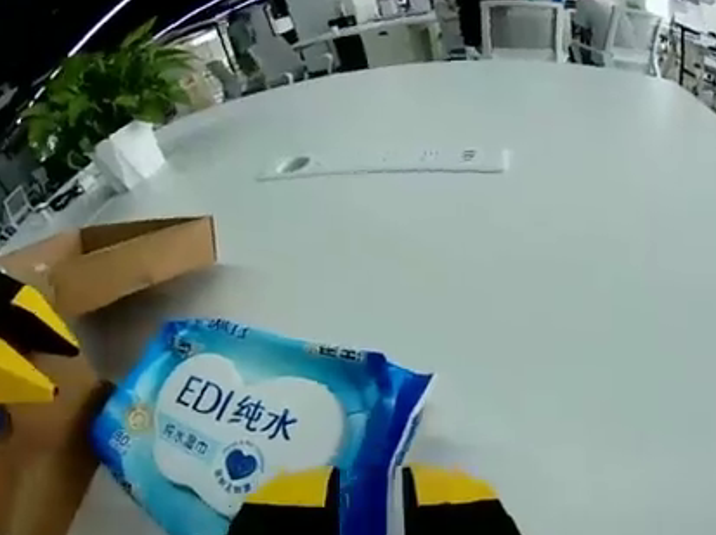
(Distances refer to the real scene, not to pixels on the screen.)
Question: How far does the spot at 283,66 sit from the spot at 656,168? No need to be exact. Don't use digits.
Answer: Two hundred ninety-seven centimetres

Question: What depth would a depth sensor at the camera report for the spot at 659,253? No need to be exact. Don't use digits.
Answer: Twenty centimetres

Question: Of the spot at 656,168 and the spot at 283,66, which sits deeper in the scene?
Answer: The spot at 283,66

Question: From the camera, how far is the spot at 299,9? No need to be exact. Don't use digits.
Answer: Four hundred forty-one centimetres

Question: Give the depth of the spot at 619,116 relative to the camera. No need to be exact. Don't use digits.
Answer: Thirty-nine centimetres

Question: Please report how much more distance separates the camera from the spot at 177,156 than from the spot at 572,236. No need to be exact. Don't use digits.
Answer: Forty-six centimetres

